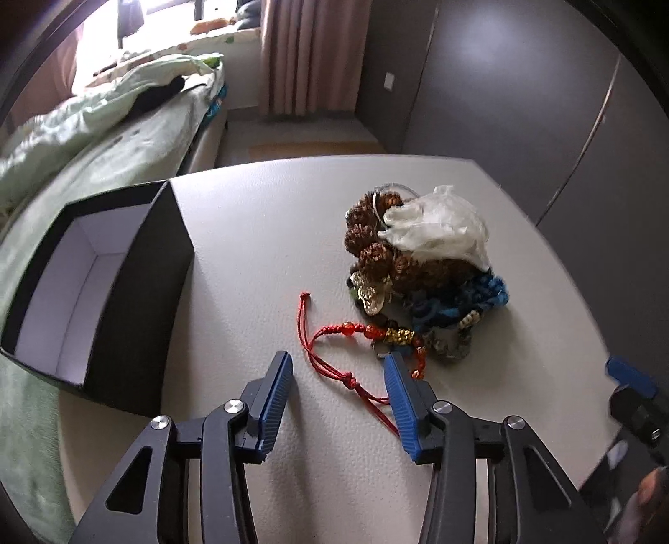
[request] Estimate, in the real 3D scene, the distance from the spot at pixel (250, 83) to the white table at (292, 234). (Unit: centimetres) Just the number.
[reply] 158.7
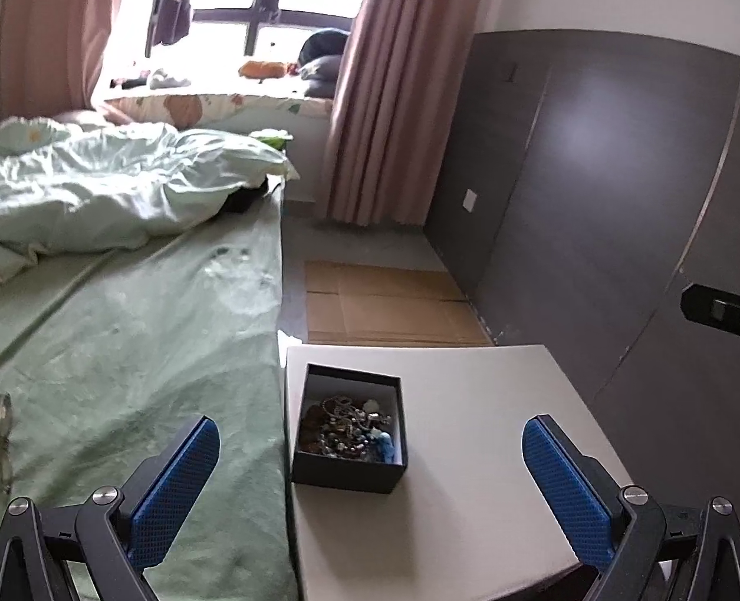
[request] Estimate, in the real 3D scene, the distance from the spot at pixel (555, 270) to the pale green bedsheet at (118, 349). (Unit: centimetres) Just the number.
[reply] 110.2
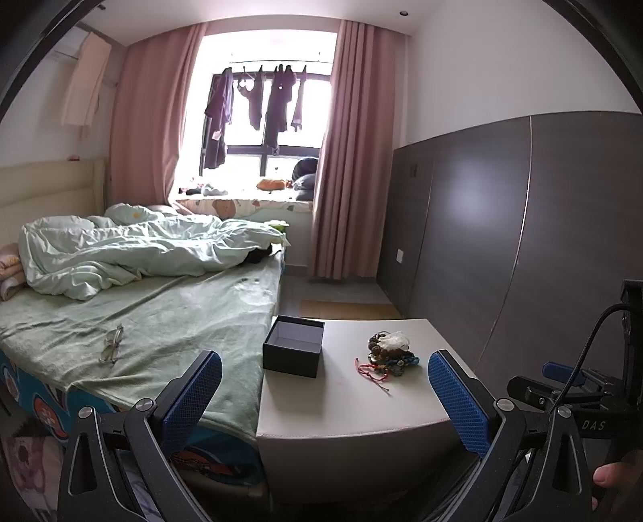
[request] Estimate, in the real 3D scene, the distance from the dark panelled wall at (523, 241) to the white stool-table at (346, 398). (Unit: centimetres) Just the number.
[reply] 75.6
